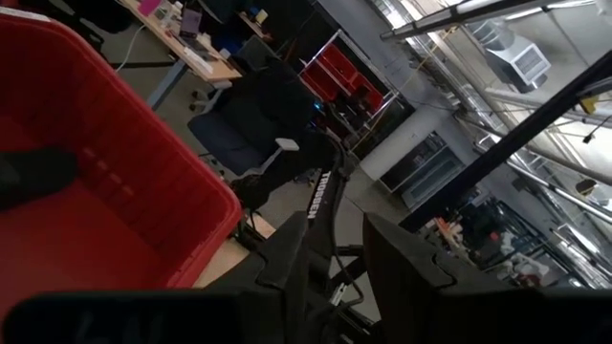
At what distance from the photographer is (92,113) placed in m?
0.54

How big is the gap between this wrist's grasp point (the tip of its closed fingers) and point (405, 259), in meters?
0.04

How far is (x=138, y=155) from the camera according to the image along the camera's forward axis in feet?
1.82

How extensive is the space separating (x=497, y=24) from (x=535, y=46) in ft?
1.52

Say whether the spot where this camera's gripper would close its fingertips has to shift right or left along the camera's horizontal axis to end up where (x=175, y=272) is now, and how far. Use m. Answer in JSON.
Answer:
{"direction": "left", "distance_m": 0.173}

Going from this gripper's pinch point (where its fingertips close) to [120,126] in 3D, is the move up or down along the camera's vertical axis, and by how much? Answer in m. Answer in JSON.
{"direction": "up", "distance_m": 0.105}

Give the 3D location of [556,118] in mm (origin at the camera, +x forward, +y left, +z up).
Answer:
(681, -552, 124)

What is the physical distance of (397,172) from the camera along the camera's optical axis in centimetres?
562.1

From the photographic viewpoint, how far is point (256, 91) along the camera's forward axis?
226.5cm

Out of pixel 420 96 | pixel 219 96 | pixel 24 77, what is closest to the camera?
pixel 24 77

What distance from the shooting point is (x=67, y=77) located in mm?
526

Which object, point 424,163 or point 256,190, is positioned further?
point 424,163

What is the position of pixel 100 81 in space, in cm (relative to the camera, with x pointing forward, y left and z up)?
(52.4, 35.4, 15.9)

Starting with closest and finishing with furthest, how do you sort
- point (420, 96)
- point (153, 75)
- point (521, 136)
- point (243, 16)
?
1. point (521, 136)
2. point (153, 75)
3. point (243, 16)
4. point (420, 96)

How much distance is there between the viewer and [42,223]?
476 mm

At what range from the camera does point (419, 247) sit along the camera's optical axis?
76mm

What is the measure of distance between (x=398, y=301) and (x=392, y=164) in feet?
18.74

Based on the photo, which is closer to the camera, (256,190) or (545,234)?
(256,190)

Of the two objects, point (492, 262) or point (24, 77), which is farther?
point (492, 262)

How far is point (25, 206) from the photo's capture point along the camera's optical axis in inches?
18.65

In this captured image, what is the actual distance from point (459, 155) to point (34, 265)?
5.80 metres

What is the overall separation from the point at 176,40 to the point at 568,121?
4.30 meters

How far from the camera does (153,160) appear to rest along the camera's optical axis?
21.89 inches

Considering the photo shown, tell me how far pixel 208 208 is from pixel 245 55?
118.66 inches

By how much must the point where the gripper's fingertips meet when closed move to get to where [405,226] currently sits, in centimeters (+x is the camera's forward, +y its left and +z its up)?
(69.0, -24.3, -11.6)

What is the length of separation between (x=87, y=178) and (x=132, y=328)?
2.192 ft

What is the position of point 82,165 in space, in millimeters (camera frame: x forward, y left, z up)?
(570, 419, 17)
